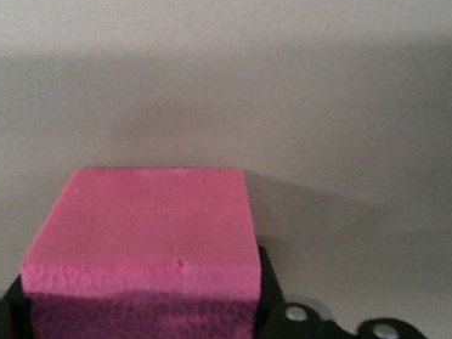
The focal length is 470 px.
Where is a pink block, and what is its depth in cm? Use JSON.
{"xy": [142, 261], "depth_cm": 11.6}
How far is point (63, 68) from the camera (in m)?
0.16
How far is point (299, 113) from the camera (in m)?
0.16
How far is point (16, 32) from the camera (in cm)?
15.8
